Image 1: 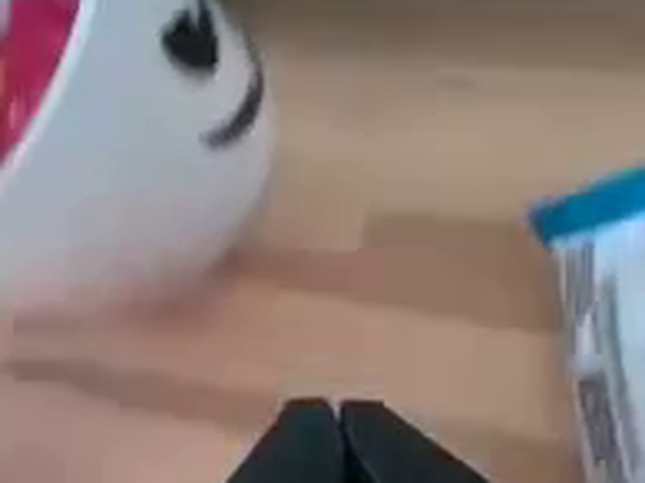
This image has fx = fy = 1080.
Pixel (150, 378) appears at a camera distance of 32.3 centimetres.
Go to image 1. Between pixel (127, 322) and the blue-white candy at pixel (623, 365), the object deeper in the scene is pixel (127, 322).
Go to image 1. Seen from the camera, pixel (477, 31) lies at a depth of 30.7 centimetres.
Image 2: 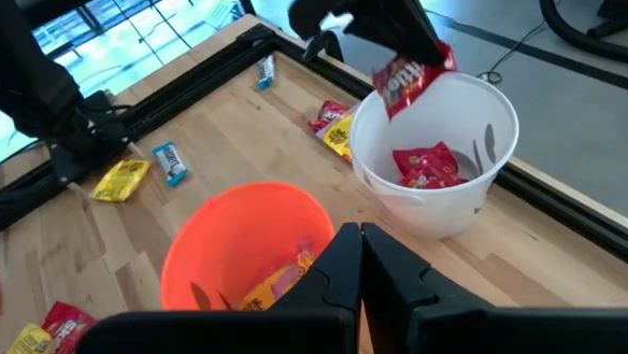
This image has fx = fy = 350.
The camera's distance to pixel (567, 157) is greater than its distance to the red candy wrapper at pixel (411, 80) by 101.4 centimetres.
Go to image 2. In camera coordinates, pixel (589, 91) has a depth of 144.8 centimetres.
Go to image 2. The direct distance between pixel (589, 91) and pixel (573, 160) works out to 40.5 centimetres.
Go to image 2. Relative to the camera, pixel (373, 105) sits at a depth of 35.2 centimetres.
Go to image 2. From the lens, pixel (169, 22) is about 291.2 centimetres away.
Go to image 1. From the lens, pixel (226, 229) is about 31.2 centimetres away.
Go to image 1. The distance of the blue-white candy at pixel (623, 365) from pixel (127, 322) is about 15.0 centimetres.
